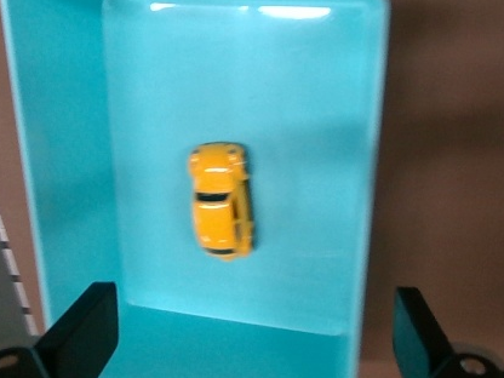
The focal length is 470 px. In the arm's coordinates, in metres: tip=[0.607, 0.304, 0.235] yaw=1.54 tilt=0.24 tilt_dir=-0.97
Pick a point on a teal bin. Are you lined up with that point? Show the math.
Teal bin: pixel (135, 70)
Going straight down, the gripper lands at: (329, 146)
Gap right in the image ≈ -0.167 m
Gap up in the image ≈ 0.062 m
Image right, in the arm's axes = (cos(yaw), sin(yaw)) = (cos(1.54), sin(1.54)) = (0.031, 1.000)
Image up, in the arm's axes = (-sin(yaw), cos(yaw)) = (-1.000, 0.031)
Move = gap right × image right + gap up × image up = -0.167 × (0.031, 1.000) + 0.062 × (-1.000, 0.031) = (-0.067, -0.165) m
Goal = tip + move = (0.607, 0.304) + (-0.067, -0.165) = (0.540, 0.139) m
Distance to move = √((-0.067)² + (-0.165)²) = 0.178 m
Lined up (within 0.02 m)? 0.178 ≥ 0.02, so no
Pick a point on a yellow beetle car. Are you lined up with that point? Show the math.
Yellow beetle car: pixel (216, 164)
Going straight down, the gripper lands at: (329, 146)
Gap right in the image ≈ -0.089 m
Gap up in the image ≈ -0.012 m
Image right, in the arm's axes = (cos(yaw), sin(yaw)) = (cos(1.54), sin(1.54)) = (0.031, 1.000)
Image up, in the arm's axes = (-sin(yaw), cos(yaw)) = (-1.000, 0.031)
Move = gap right × image right + gap up × image up = -0.089 × (0.031, 1.000) + (-0.012) × (-1.000, 0.031) = (0.009, -0.089) m
Goal = tip + move = (0.607, 0.304) + (0.009, -0.089) = (0.616, 0.215) m
Distance to move = √(0.009² + (-0.089)²) = 0.089 m
Lined up (within 0.02 m)? 0.089 ≥ 0.02, so no
